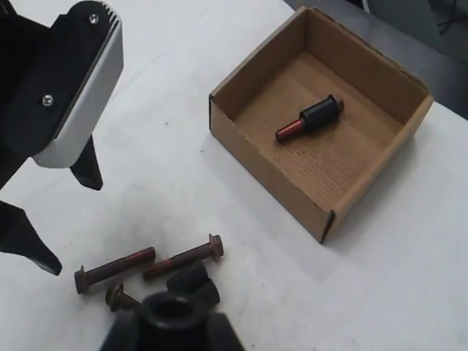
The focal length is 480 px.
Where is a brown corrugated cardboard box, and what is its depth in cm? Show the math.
Location: (268, 180)
Edge pixels: (255, 179), (381, 53)
Apparent size = √((381 - 255)² + (179 - 53)²) = 178 px
True size ≈ 13.9 cm
Distance from the camera = focal length · true size / apparent size = 480 · 13.9 / 178 = 37.5 cm
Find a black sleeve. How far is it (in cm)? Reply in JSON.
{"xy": [188, 278], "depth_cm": 34.1}
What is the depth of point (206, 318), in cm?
10.7
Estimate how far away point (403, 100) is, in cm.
38.1
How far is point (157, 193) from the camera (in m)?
0.399
